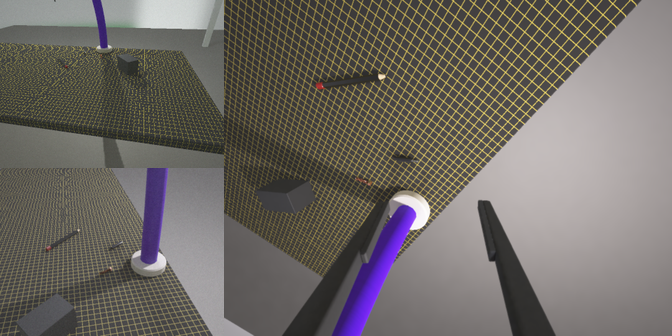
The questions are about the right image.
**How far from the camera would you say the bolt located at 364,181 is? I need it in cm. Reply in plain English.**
The distance between the lens and the bolt located at 364,181 is 43.1 cm.

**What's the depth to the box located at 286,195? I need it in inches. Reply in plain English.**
From the viewpoint of this photo, the box located at 286,195 is 16.8 in away.

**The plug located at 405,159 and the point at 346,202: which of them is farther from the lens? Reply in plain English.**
As for the plug located at 405,159 and the point at 346,202, the farther away is the point at 346,202.

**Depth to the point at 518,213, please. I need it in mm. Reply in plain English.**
The point at 518,213 appears at a camera distance of 1207 mm.

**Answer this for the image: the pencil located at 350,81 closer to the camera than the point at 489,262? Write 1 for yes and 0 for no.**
1

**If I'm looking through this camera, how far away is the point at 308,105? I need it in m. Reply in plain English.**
From the viewpoint of this photo, the point at 308,105 is 0.391 m away.

